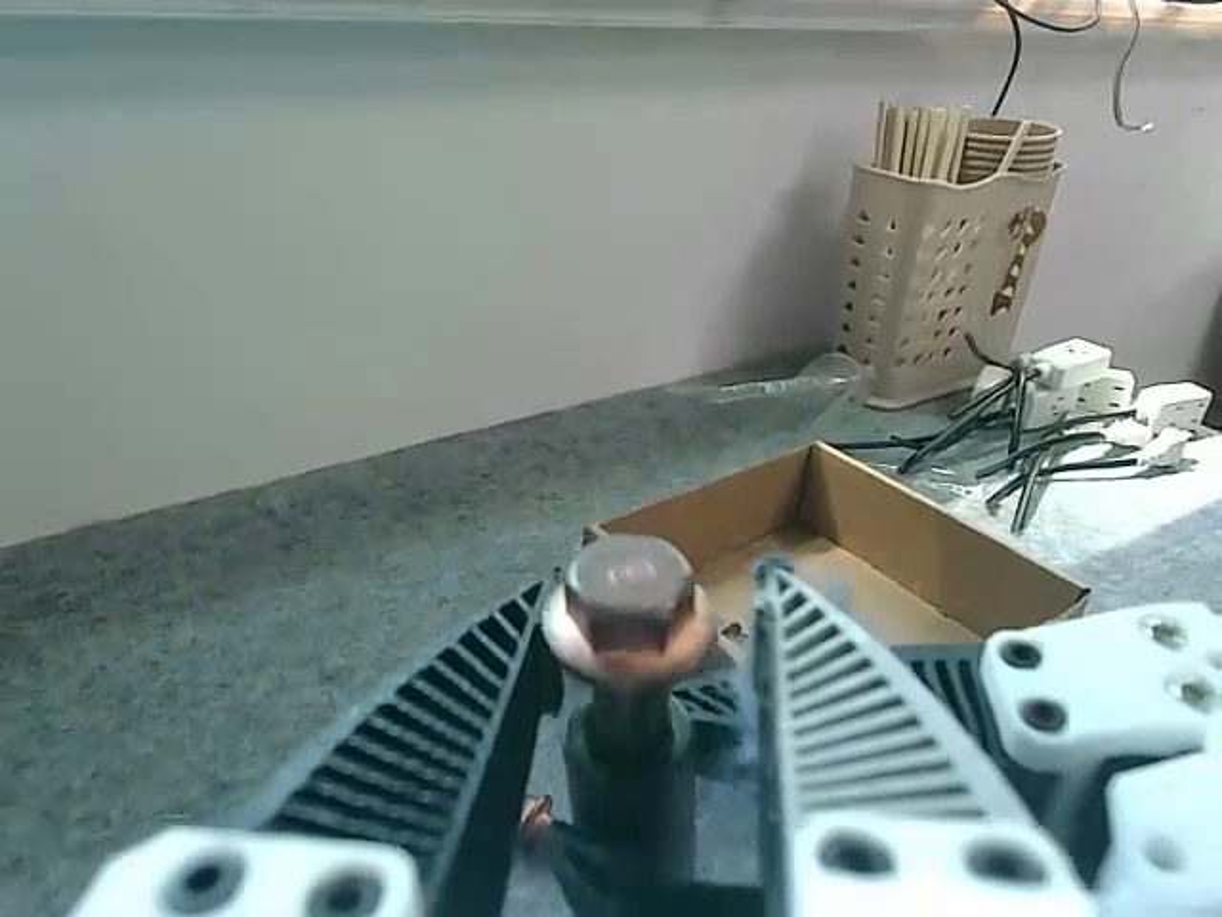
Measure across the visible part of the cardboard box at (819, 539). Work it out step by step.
Actual span ≈ 18.3 cm
Edge pixels: (617, 519), (1037, 562)
Span in pixels = √((1037 - 617)² + (562 - 519)²) = 422 px
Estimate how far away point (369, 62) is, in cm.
44.4
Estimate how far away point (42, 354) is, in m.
0.419
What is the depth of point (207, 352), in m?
0.460
